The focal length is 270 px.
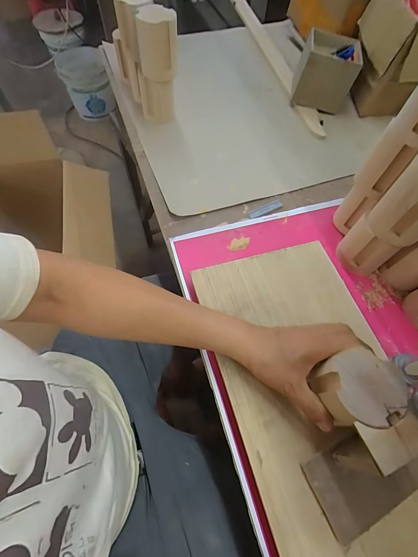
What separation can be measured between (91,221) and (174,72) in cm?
45.8

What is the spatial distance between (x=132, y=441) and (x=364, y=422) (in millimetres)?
345

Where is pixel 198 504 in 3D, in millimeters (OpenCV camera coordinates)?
(-16, 342, 411)

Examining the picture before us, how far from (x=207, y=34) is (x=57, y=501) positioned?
114.5 cm

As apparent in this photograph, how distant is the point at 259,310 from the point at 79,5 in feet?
6.863

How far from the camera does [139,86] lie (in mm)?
649

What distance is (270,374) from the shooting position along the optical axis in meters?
0.326

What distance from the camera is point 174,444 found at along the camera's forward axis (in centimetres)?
47.0

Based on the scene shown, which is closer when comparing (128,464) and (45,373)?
(45,373)

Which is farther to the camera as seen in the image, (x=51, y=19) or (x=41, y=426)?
(x=51, y=19)

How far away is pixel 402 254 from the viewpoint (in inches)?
17.36

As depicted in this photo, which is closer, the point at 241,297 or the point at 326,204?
the point at 241,297

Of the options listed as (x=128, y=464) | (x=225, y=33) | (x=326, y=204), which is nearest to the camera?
(x=128, y=464)

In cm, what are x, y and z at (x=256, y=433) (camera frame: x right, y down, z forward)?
(6.1, 19.8, 35.0)

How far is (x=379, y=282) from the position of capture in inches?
19.19

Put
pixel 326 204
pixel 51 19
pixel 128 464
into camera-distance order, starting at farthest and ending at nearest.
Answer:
pixel 51 19, pixel 326 204, pixel 128 464

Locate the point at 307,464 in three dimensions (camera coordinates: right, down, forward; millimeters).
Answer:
(118, 223, 327)

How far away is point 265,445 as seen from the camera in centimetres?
34.4

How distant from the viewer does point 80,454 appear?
26.5 centimetres

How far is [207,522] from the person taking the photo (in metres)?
0.398

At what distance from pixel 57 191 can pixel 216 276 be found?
58.9cm

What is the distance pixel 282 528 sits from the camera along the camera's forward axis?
30.9cm

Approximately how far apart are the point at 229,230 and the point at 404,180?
280mm
